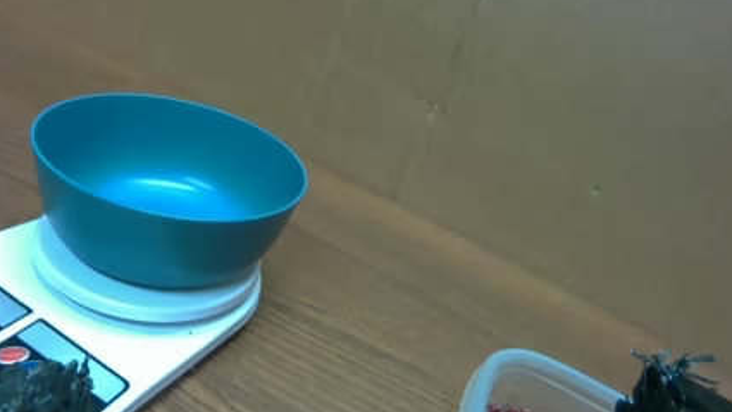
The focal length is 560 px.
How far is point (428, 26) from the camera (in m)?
0.605
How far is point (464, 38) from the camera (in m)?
0.593
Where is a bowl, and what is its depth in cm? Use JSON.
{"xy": [174, 183], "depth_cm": 42.1}
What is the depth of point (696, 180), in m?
0.540
